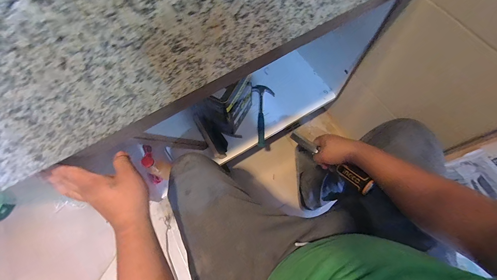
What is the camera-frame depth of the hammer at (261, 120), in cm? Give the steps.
Edge pixels: (258, 84), (265, 147)
True span parallel to the image plane ≈ 24.1 cm
Span in the image = √((265 − 258)² + (147 − 84)²) = 63 px
Focal length ≈ 220 px
Depth = focal length × true span / span in the image = 220 × 24.1 / 63 = 84.2 cm
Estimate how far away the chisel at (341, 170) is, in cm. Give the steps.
Edge pixels: (294, 132), (370, 190)
True span parallel to the image plane ≈ 23.7 cm
Span in the image = √((370 − 294)² + (190 − 132)²) = 96 px
Depth = focal length × true span / span in the image = 220 × 23.7 / 96 = 54.3 cm
